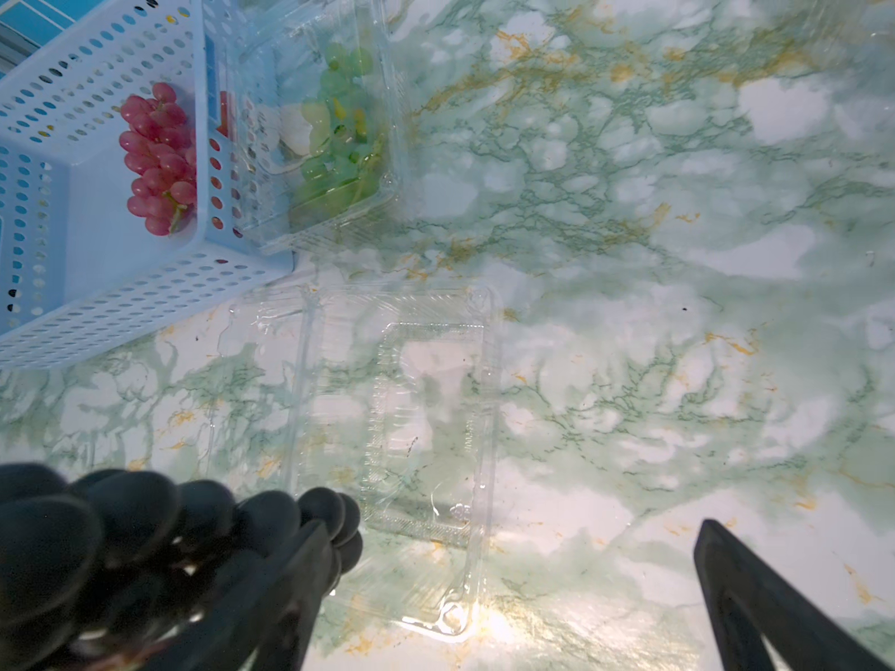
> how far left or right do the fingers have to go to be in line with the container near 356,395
11.1cm left
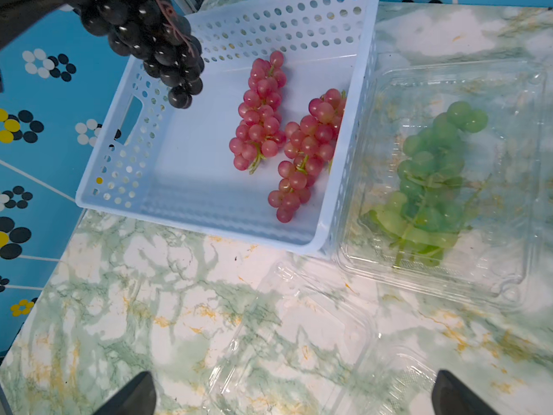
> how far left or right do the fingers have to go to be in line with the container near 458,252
14.7cm right
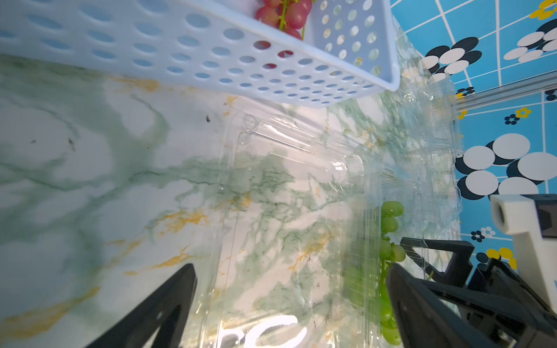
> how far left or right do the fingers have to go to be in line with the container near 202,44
4.0cm left
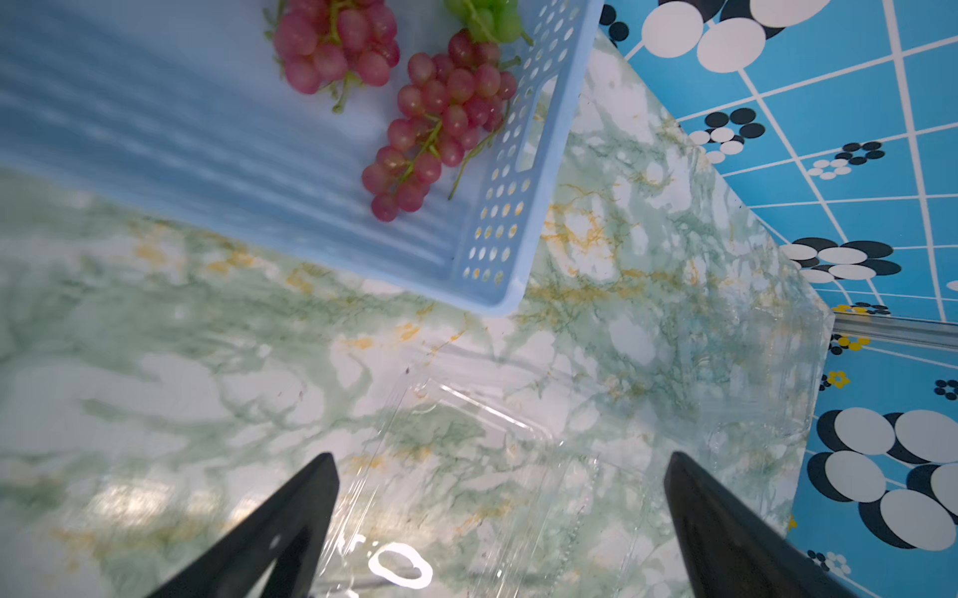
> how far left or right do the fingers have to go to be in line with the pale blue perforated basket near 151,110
18.5cm left
